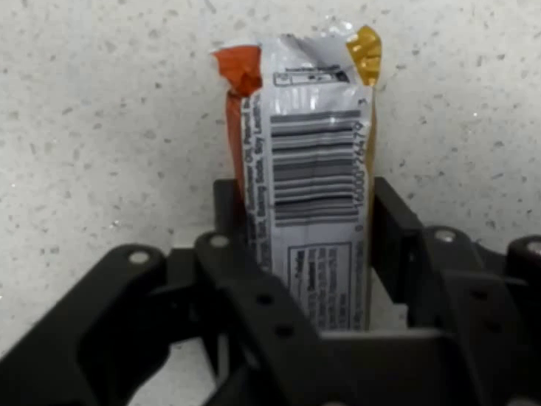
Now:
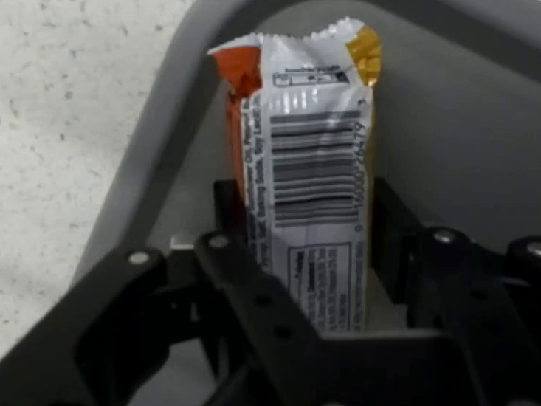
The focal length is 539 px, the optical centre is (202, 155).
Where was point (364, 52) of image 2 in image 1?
moved
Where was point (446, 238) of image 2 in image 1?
on the gripper
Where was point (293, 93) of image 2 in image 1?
moved
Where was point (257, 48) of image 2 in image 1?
moved
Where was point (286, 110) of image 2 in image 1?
moved
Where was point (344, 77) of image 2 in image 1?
moved
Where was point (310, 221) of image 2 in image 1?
moved
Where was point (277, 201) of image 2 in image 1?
moved
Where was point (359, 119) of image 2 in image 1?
moved
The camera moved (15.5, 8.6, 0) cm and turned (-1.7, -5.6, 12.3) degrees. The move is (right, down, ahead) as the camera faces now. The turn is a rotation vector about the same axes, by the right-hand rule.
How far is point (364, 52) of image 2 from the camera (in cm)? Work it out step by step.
Match in image 1: it moved, so can't triangulate
Depth by eye ~ 14.6 cm
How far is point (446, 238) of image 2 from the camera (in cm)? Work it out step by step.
Match in image 1: it moves with the camera, so can't triangulate
Depth by eye ~ 12.5 cm
